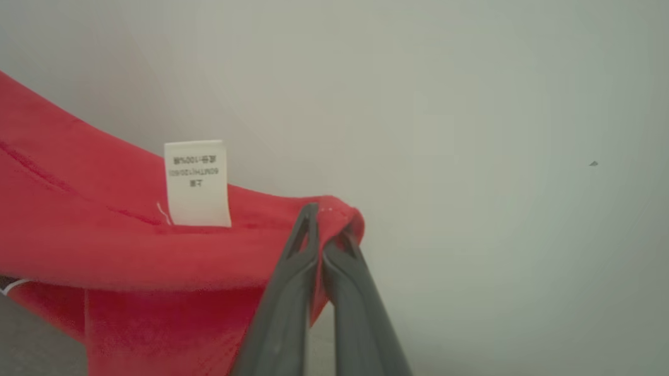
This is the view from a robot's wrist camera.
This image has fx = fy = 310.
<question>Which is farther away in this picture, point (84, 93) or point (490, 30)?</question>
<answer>Point (84, 93)</answer>
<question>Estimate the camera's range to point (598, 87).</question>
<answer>26.2 cm</answer>
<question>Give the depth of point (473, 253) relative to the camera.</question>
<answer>32.9 cm</answer>
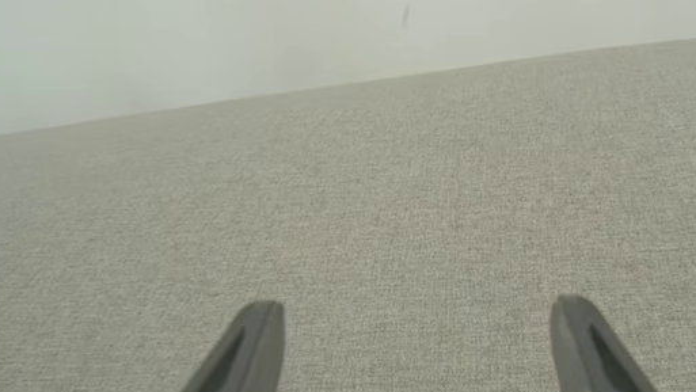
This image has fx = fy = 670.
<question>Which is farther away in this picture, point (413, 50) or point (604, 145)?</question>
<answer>Point (413, 50)</answer>
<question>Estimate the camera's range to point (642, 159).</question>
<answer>28.1 cm</answer>
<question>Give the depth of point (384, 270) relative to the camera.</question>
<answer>25.6 cm</answer>
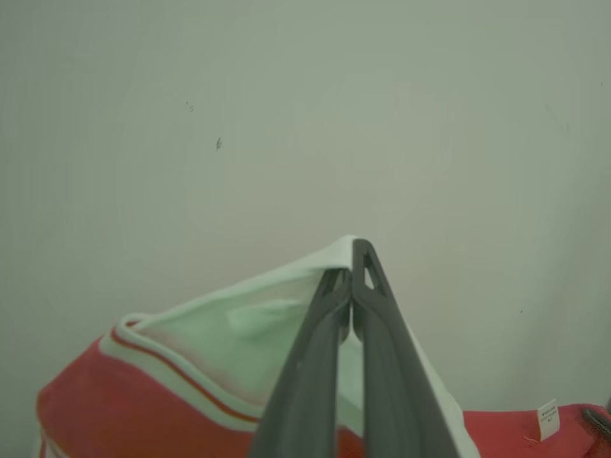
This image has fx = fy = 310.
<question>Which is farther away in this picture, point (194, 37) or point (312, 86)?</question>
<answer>Point (312, 86)</answer>
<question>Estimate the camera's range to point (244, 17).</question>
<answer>26.8 cm</answer>
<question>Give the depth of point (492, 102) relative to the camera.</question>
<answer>37.0 cm</answer>
